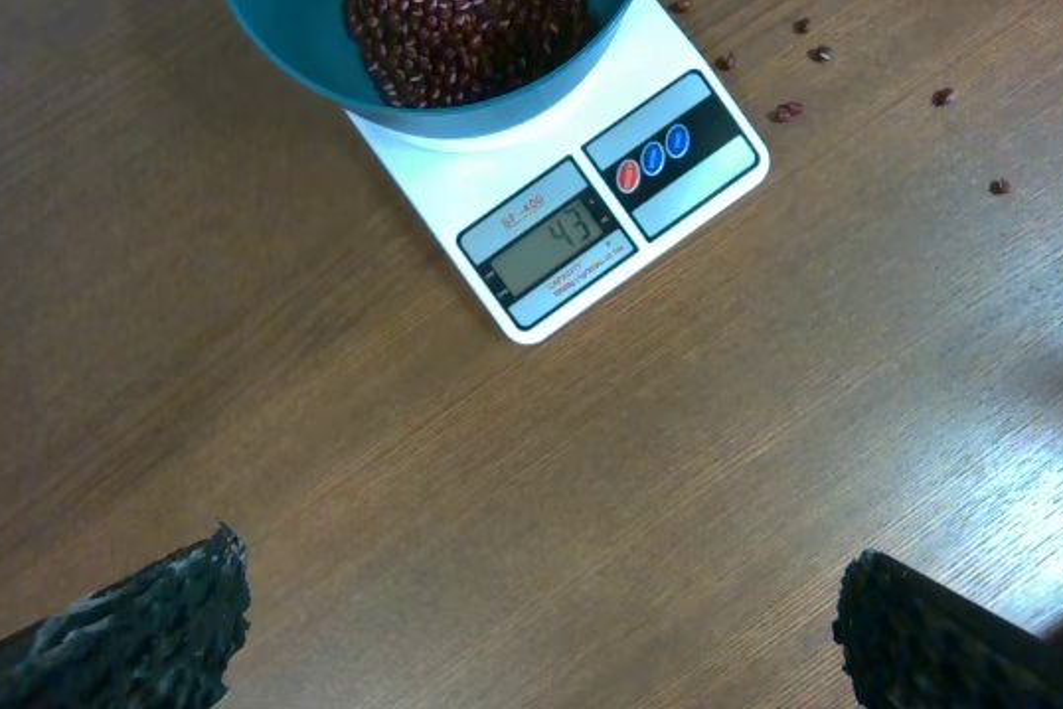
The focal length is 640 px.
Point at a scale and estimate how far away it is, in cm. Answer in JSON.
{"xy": [560, 198], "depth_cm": 30.3}
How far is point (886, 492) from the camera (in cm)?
30.6
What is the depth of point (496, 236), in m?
0.302
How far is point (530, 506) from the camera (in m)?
0.311
